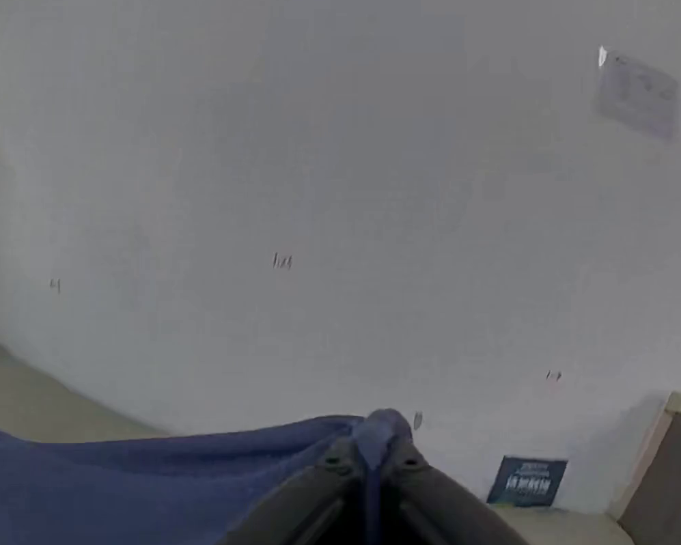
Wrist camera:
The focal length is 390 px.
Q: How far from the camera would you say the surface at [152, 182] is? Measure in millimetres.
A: Roughly 768 millimetres.
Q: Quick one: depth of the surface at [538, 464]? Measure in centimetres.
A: 76.0 centimetres.
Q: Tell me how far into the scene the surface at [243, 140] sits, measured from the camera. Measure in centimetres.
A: 72.9 centimetres or so.
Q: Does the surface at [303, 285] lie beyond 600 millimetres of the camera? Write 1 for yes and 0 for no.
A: 1
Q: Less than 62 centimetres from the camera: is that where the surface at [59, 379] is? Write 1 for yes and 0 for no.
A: 0
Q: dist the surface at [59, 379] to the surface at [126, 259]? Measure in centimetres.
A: roughly 46.1 centimetres
